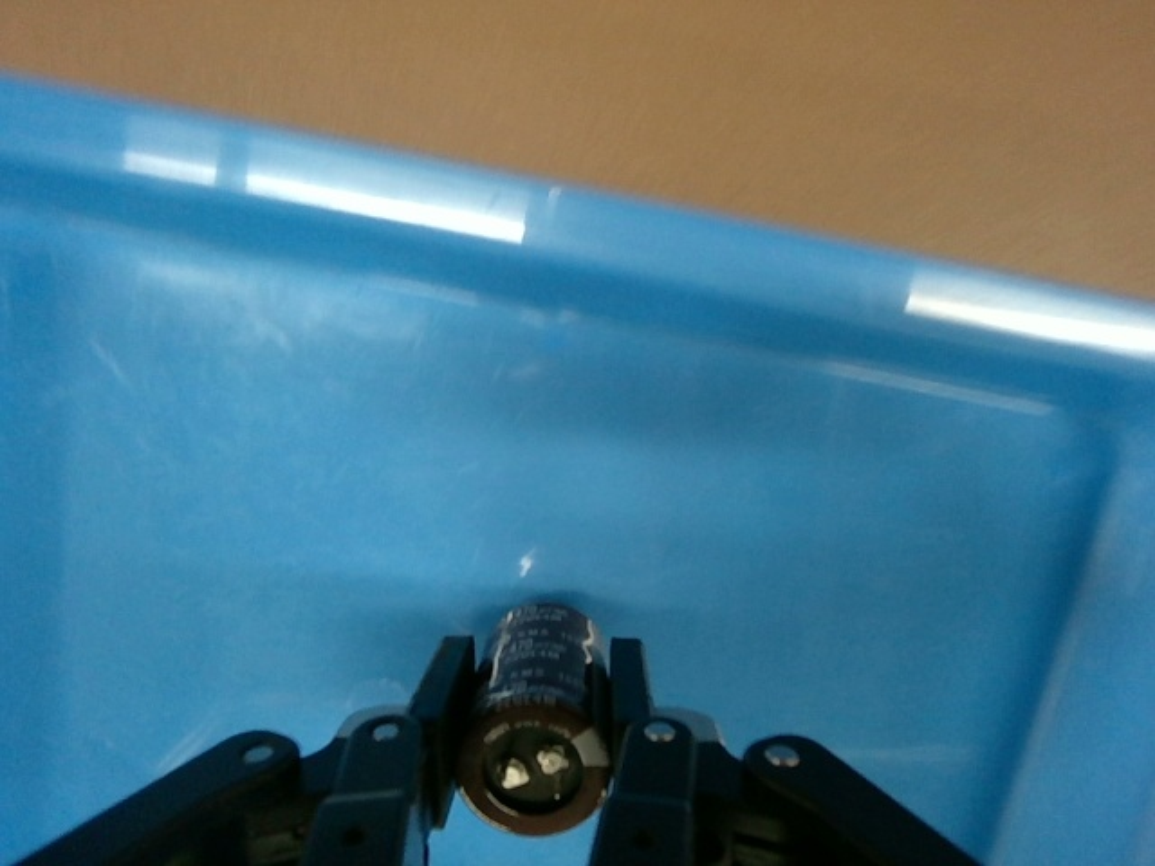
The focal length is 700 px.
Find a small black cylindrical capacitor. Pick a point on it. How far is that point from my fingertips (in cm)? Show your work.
Where the fingertips would meet: at (539, 705), depth ≈ 16.4 cm
Small black cylindrical capacitor: at (535, 756), depth ≈ 13.2 cm
Forward = object depth − fingertip depth = 13.2 − 16.4 = -3.2 cm
Right of the fingertips ≈ 0.1 cm
Down from the fingertips ≈ -0.2 cm
Total distance = √(forward² + right² + down²) = √((-3.2)² + 0.1² + (-0.2)²) = 3.2 cm
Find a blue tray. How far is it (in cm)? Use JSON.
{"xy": [343, 401], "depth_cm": 16.9}
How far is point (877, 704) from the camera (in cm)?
18.6
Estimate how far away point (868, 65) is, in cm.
15.8
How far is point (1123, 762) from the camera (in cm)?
18.1
